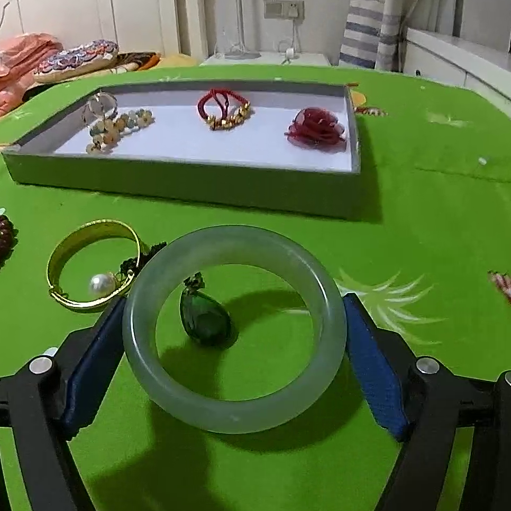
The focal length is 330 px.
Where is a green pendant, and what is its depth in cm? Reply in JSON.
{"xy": [208, 324], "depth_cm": 13.3}
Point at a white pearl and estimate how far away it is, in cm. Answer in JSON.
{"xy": [102, 283], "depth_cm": 14.9}
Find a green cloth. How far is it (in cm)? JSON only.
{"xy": [455, 212], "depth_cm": 18.4}
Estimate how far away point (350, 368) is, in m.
0.117
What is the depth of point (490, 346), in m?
0.110
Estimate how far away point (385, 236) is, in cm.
17.4
